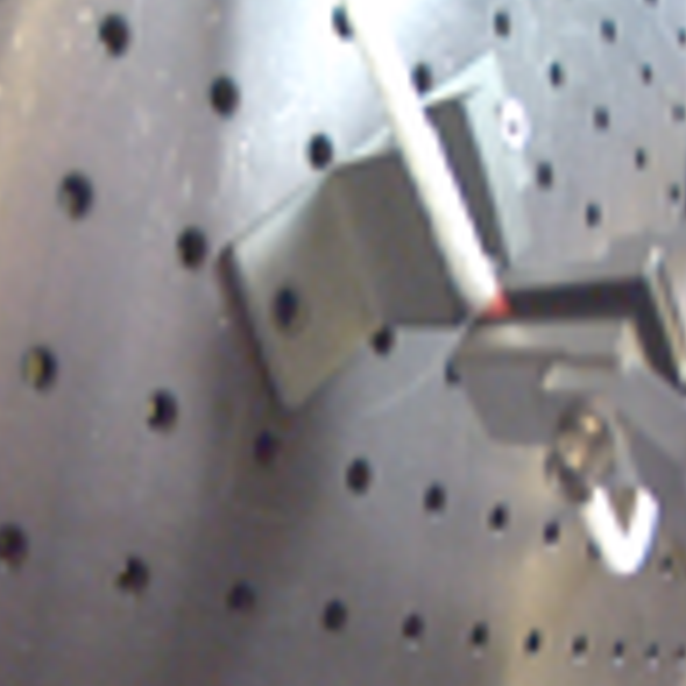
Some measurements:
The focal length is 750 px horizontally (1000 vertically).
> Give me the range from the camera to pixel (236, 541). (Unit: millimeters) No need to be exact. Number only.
151
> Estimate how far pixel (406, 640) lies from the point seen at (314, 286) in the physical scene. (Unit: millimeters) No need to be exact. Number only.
72
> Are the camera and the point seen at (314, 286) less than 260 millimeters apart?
Yes.
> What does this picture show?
A blurry close-up shows a pale rod with a red tip near grey metal pieces on a metal surface with rows of holes.
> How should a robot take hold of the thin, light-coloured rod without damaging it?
Grip it gently around its shaft and avoid bending it or pressing on its tip.
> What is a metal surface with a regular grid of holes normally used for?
It is normally used for mounting and securing parts or equipment at chosen positions.
